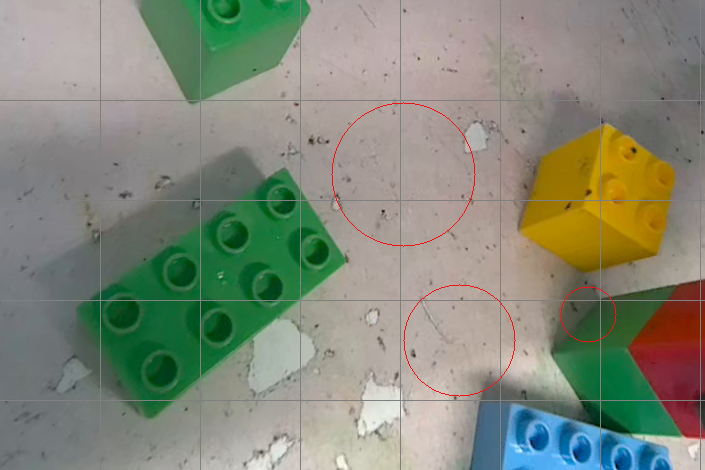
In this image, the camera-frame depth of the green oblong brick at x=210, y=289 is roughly 7 inches.
